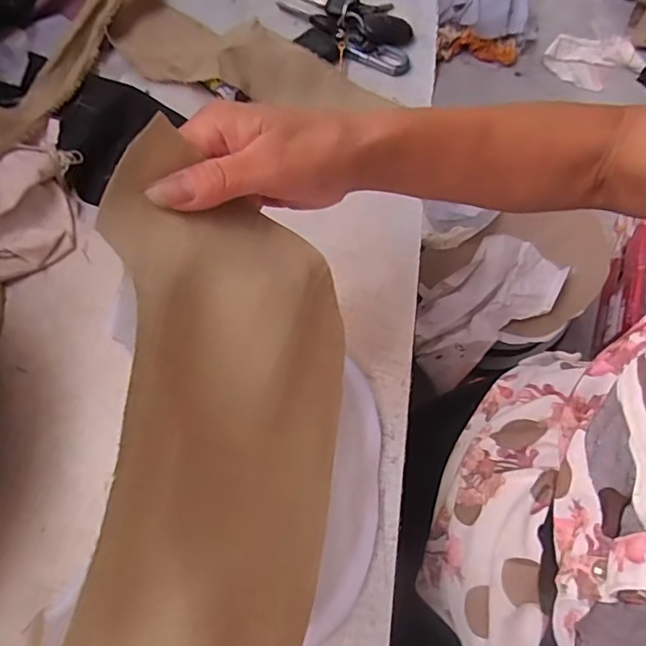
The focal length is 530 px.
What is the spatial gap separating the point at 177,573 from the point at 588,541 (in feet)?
0.719

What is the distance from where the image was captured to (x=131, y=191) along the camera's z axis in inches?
9.53

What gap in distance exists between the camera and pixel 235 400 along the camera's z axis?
279 mm

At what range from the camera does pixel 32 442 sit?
385 millimetres

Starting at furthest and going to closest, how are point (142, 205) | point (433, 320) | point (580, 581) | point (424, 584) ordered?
point (433, 320) > point (424, 584) > point (580, 581) > point (142, 205)

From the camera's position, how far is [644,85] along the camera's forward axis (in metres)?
1.042

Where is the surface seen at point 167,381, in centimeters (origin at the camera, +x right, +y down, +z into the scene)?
(-7.1, 2.7, 24.3)

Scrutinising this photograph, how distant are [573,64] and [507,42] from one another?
141mm

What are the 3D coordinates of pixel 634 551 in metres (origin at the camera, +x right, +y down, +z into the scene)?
(0.143, 0.105, 0.237)

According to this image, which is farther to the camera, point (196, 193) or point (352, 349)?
point (352, 349)

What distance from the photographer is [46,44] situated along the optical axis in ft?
1.663

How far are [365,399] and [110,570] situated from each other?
0.223 m

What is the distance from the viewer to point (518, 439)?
40.8cm

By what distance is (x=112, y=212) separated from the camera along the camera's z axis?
236 mm

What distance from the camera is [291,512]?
30.4cm

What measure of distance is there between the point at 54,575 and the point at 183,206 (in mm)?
268

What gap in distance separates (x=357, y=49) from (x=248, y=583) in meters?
0.459

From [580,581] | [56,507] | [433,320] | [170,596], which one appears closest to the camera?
[170,596]

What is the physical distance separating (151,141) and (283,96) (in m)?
0.283

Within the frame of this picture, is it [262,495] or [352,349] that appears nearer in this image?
[262,495]

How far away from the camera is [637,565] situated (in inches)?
9.12

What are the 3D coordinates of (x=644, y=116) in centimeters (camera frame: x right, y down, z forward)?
(20.0, -12.8, 33.6)

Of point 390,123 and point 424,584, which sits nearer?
point 390,123
